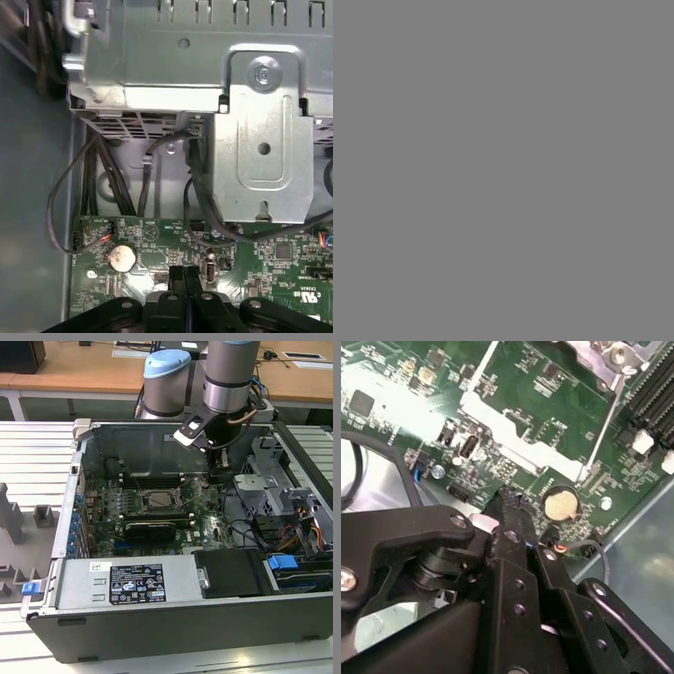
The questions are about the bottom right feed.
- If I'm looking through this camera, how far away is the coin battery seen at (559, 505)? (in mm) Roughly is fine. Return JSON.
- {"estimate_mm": 206}
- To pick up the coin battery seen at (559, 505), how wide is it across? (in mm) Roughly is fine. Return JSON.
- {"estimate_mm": 22}
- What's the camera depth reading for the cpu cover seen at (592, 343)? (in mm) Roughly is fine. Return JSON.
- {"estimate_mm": 158}
